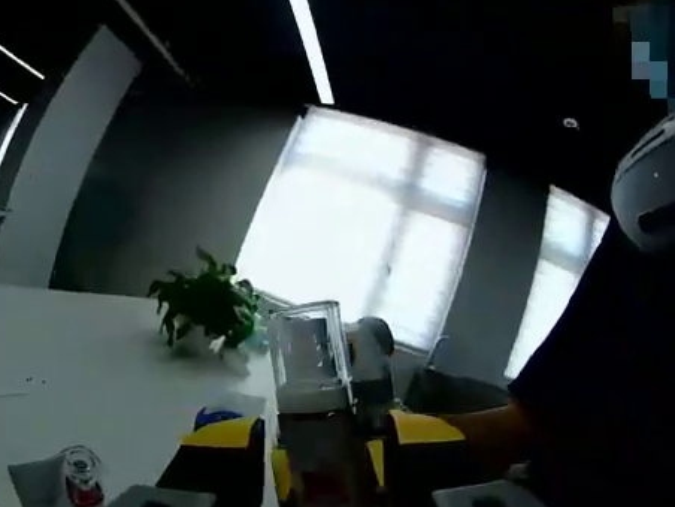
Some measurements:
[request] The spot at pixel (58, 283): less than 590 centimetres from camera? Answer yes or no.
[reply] Yes.
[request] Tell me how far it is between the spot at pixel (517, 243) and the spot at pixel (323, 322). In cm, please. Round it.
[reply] 277 centimetres.
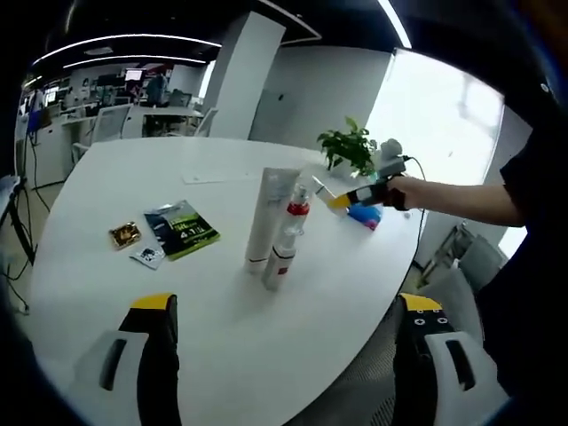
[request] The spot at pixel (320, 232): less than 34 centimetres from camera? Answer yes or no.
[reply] No.
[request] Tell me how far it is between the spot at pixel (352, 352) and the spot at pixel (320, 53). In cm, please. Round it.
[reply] 378 centimetres.
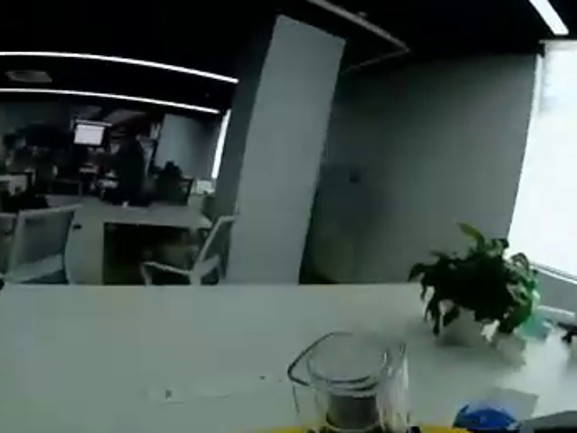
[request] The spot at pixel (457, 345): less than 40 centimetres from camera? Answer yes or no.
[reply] No.
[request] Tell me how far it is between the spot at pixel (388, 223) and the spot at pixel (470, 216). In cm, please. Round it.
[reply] 88 centimetres.
